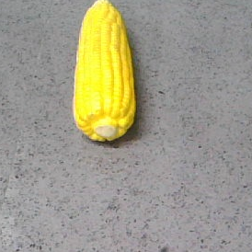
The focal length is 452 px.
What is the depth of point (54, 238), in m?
0.330
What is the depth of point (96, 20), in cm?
42.5
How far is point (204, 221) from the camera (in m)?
0.336
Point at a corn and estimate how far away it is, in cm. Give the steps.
Pixel: (106, 69)
Opposite edges: (75, 70), (134, 70)
Apparent span = 134 - 75 = 59 px
Actual span ≈ 5.2 cm
Distance = focal length * actual span / apparent span = 452 * 5.2 / 59 = 39.8 cm
